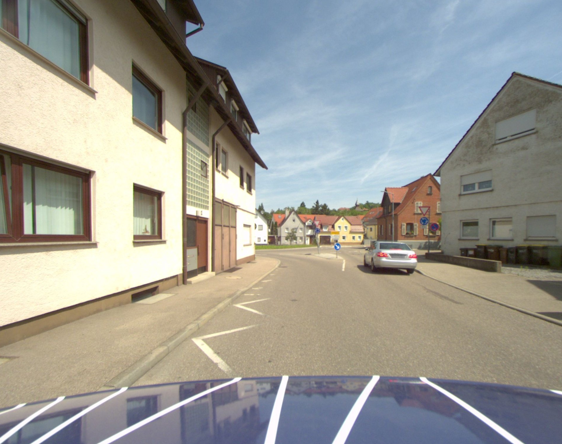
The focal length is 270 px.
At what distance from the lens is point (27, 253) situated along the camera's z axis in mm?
3966

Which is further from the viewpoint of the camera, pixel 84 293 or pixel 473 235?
pixel 473 235

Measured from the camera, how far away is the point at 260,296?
783 cm

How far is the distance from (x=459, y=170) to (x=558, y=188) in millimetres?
5591

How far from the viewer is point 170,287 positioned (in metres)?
7.66

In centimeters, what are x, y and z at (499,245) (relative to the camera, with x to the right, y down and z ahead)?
(1307, 143, 1580)

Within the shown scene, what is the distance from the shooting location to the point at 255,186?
62.6 feet

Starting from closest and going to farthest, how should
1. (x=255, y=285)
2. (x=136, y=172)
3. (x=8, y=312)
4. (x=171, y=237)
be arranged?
(x=8, y=312)
(x=136, y=172)
(x=171, y=237)
(x=255, y=285)

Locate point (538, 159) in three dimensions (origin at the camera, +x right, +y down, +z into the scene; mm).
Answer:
(13646, -3242, 14245)

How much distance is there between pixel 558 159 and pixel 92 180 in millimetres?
19477

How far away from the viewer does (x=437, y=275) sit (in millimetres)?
12374

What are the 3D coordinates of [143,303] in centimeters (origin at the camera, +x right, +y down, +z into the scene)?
(-336, 200, 650)

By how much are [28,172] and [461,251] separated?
70.0ft

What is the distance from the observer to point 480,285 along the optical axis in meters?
10.0

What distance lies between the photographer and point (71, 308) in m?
4.48

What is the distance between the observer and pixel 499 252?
15.3 m

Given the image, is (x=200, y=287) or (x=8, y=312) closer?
(x=8, y=312)

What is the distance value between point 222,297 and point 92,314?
3.06 meters

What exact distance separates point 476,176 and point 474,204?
1.81 m

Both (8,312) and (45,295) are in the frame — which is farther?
(45,295)

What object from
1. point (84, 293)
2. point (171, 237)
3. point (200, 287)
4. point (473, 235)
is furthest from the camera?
point (473, 235)

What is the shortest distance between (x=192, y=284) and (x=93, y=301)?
391 cm

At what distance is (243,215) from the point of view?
15795 mm
